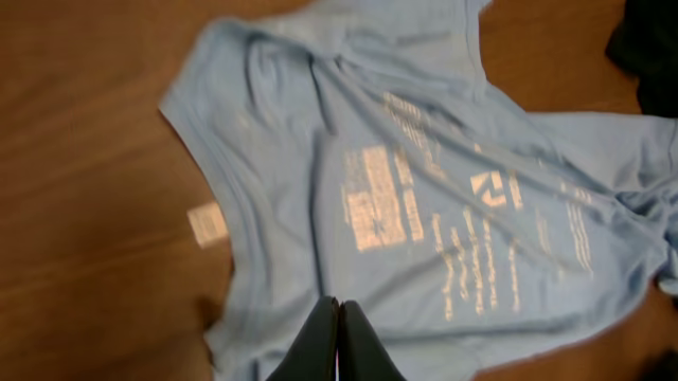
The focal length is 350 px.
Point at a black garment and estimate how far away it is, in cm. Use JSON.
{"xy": [641, 49], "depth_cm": 45.6}
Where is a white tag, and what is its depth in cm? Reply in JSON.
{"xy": [206, 217], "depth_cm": 25.4}
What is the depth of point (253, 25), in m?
0.270
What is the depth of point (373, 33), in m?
0.314
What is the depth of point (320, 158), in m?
0.290
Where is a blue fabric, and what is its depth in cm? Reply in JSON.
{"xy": [431, 204], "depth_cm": 33.2}
